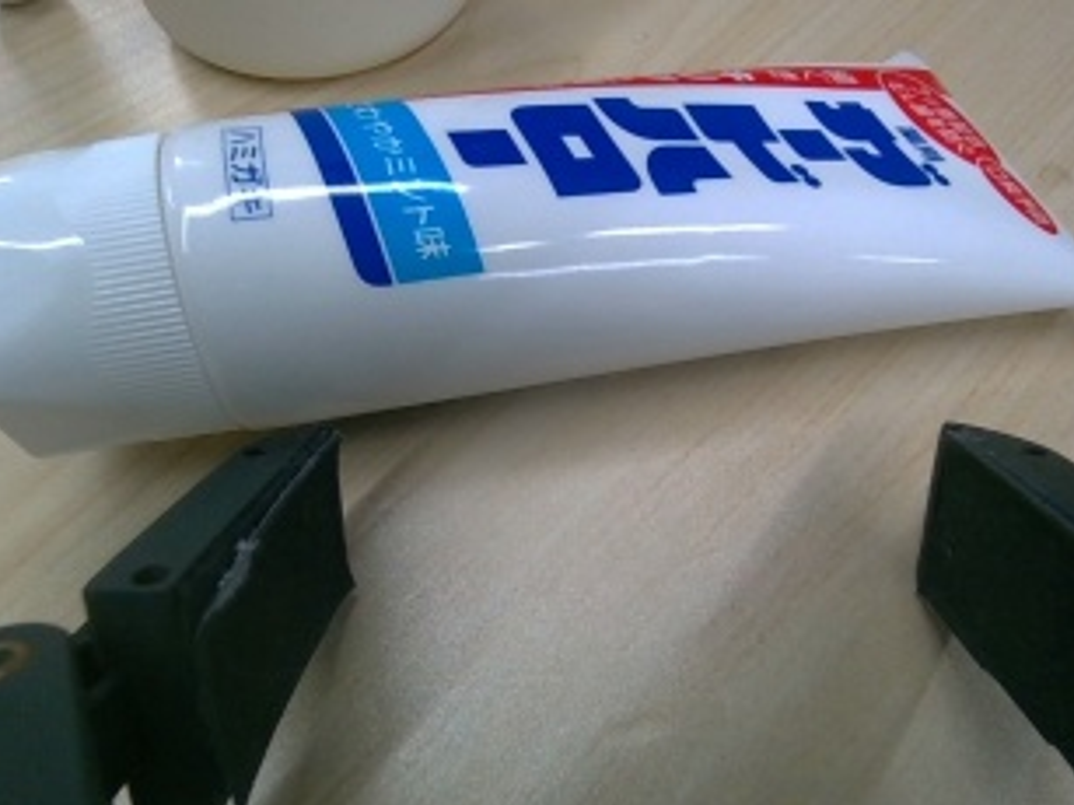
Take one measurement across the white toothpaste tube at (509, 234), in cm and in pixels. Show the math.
Real span ≈ 3.8 cm
Edge pixels: (489, 96), (532, 383)
Span in the image = sqrt((532 - 489)^2 + (383 - 96)^2) = 290 px
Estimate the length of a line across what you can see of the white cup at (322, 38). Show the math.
Real span ≈ 5.0 cm
Edge pixels: (173, 38), (432, 38)
Span in the image = 432 - 173 = 259 px
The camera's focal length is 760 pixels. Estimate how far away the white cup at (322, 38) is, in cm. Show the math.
Depth = focal length * real span / span in the image = 760 * 5.0 / 259 = 14.7 cm
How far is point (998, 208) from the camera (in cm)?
11.3
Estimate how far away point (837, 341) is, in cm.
12.3
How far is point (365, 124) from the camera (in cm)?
9.4
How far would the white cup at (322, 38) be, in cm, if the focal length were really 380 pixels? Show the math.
Depth = focal length * real span / span in the image = 380 * 5.0 / 259 = 7.3 cm
